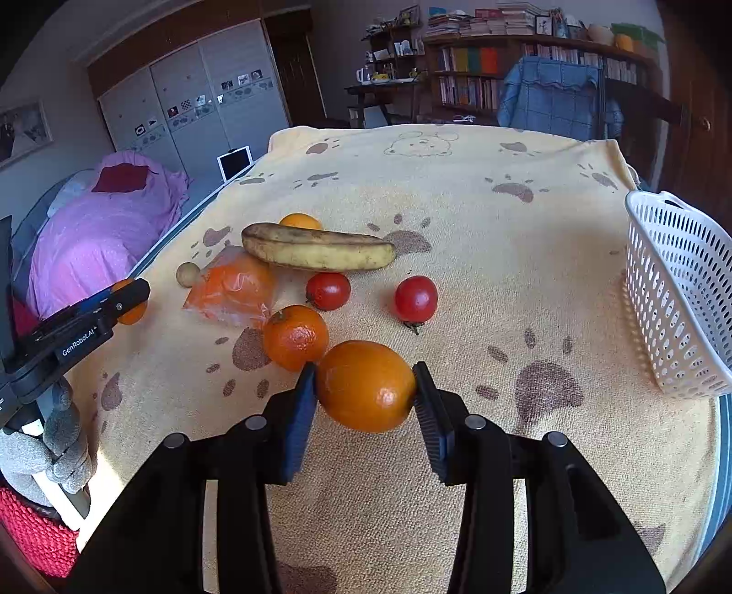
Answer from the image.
**Question:** So how much further back is the spot at (401, 102) than the spot at (547, 239), then?
**Answer:** ~2242 mm

**Question:** Tell me the distance between the camera and the spot at (527, 252).
**Answer:** ~196 mm

**Question:** Relative to the camera, is the spot at (493, 447) farther off than the spot at (545, 149)?
**Answer:** no

**Question:** Give the depth of the spot at (323, 501) relative to the camera.
**Answer:** ~113 mm

**Question:** Need depth of the spot at (553, 421) from the camera.
**Answer:** ~114 mm

**Question:** What's the spatial distance between the spot at (545, 149) and the spot at (547, 239)?
**Answer:** ~246 mm

